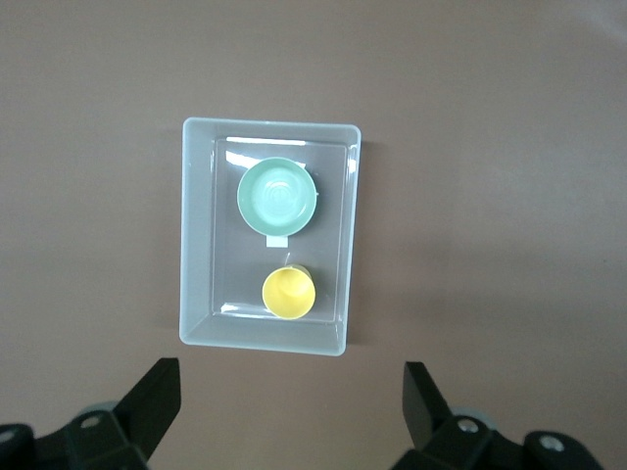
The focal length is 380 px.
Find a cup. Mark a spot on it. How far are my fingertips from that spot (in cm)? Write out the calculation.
Where the fingertips would meet: pixel (292, 382), depth ≈ 16.4 cm
Cup: pixel (288, 291), depth ≈ 57.7 cm
Ahead = object depth − fingertip depth = 57.7 − 16.4 = 41.3 cm
Right of the fingertips ≈ -3.2 cm
Down from the fingertips ≈ 1.7 cm
Straight-line distance = √(ahead² + right² + down²) = √(41.3² + (-3.2)² + 1.7²) = 41.5 cm
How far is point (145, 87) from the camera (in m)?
0.608
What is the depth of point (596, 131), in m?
0.584
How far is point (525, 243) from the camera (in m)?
0.606
